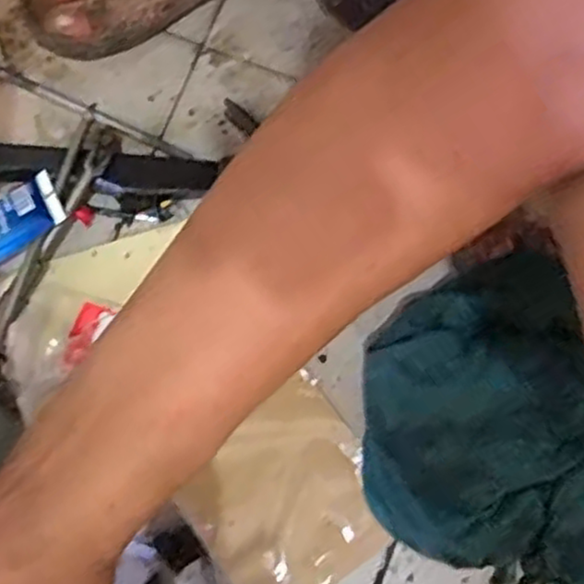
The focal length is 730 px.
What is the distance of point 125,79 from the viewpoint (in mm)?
631

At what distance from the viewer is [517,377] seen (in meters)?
0.526

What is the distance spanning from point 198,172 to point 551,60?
0.378 m

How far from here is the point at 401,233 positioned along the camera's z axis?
256 mm

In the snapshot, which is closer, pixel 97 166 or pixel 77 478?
pixel 77 478

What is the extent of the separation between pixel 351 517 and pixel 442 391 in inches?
4.70

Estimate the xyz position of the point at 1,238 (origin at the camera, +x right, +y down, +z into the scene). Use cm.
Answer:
(-22.6, -4.1, 54.5)

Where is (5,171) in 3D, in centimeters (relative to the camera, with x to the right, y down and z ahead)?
(-24.1, -10.1, 59.0)

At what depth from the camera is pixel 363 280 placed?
0.258 m

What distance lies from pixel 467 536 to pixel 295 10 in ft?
1.543

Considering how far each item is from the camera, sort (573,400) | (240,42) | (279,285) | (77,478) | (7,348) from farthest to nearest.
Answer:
(240,42)
(7,348)
(573,400)
(279,285)
(77,478)

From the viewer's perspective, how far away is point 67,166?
575 millimetres

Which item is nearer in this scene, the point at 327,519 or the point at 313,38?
the point at 327,519

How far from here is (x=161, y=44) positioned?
0.640 metres

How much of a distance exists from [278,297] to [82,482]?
0.284 feet

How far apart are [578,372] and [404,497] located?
0.494 feet

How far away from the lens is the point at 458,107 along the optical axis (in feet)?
0.842

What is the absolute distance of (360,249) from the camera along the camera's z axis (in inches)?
9.94

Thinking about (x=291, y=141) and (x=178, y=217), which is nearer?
(x=291, y=141)

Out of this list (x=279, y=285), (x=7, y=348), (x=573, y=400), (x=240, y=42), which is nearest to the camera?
(x=279, y=285)

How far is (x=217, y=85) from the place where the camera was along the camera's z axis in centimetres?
63.6

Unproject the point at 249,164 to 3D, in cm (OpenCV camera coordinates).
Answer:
(-1.6, -4.6, 26.1)

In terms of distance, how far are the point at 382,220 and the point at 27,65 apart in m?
0.493
